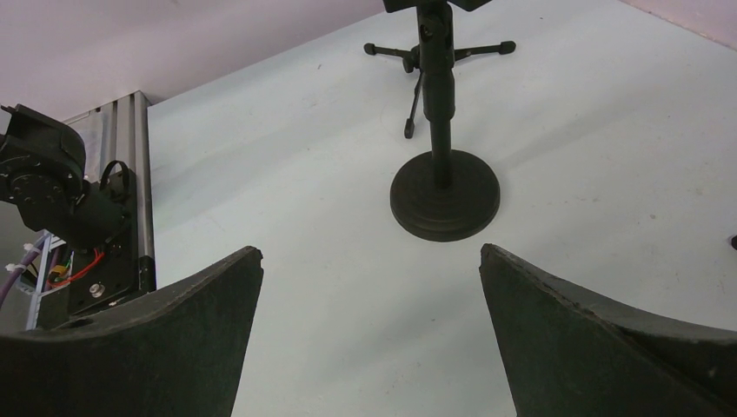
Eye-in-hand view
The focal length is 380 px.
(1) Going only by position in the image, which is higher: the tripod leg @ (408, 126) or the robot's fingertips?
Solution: The tripod leg @ (408, 126)
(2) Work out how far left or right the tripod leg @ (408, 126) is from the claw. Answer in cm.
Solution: Right 4.3 cm
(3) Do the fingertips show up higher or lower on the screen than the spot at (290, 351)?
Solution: Higher
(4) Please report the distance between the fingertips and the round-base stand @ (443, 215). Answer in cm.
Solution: Roughly 22.0 cm
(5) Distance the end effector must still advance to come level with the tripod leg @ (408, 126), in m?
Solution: Roughly 0.277 m
